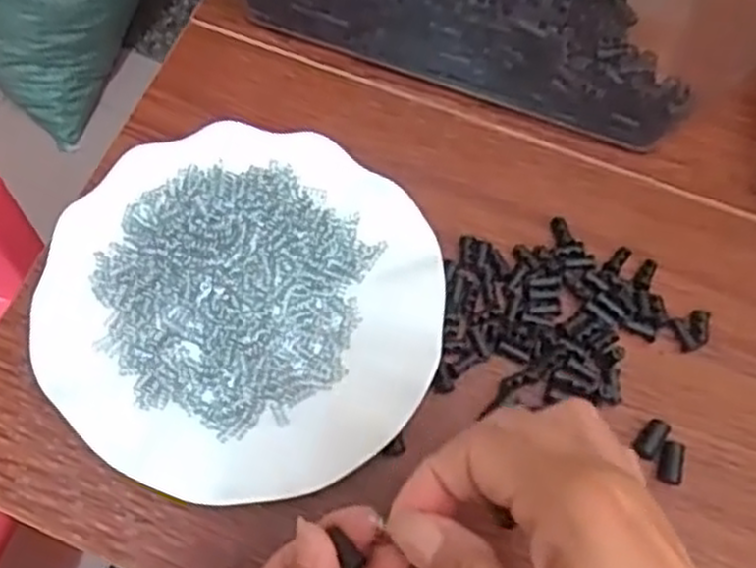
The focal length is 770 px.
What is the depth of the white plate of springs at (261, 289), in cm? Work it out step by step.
Endpoints: (28, 317), (443, 317)
Physical span ≈ 20.1 cm
Span in pixels = 443 − 28 = 415 px
Depth = focal length × physical span ÷ span in pixels = 770 × 20.1 ÷ 415 = 37.3 cm
